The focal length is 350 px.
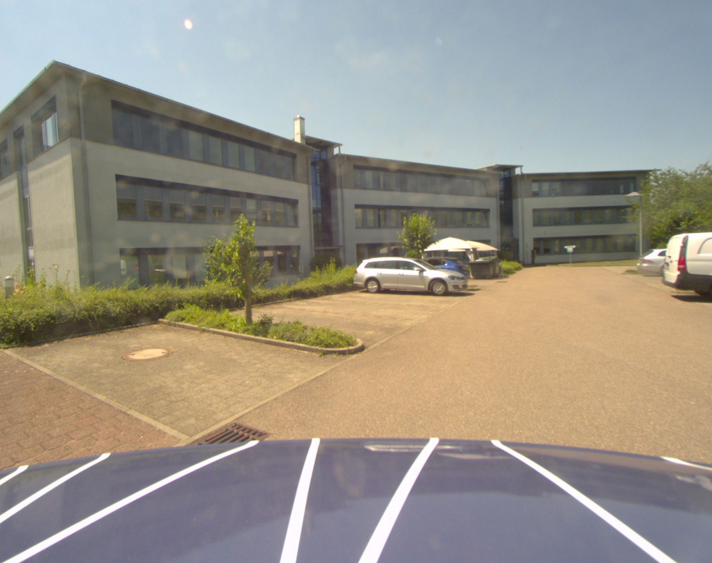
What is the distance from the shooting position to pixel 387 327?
8.40 metres

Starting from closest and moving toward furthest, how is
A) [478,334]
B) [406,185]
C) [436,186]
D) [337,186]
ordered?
[478,334] < [337,186] < [406,185] < [436,186]

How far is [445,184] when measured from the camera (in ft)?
114

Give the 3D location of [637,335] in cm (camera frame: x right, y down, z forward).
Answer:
(514, 98, 721)

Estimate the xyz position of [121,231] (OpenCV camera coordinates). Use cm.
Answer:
(-1022, -214, 1400)

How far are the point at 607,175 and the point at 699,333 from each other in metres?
42.5

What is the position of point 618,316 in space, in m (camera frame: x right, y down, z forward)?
(6.11, 0.78, 9.13)

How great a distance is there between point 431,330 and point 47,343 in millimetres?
7706

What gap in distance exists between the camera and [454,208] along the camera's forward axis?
35.4m

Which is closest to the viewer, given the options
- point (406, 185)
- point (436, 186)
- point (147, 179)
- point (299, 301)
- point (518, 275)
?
point (299, 301)

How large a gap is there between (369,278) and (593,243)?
38.0 m

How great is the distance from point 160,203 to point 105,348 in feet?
38.6

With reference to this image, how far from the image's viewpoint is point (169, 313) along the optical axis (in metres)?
8.18

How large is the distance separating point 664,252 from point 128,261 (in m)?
19.7

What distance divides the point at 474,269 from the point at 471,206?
55.1 ft

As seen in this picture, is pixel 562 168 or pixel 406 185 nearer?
pixel 406 185

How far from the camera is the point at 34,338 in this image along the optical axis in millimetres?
5778

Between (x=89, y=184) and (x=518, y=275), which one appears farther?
(x=518, y=275)

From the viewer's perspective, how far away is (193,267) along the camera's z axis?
17297 mm

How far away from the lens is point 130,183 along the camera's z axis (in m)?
14.2

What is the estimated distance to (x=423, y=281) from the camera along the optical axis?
44.9 ft

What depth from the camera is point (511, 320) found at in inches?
352

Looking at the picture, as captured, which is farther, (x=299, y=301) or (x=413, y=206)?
(x=413, y=206)
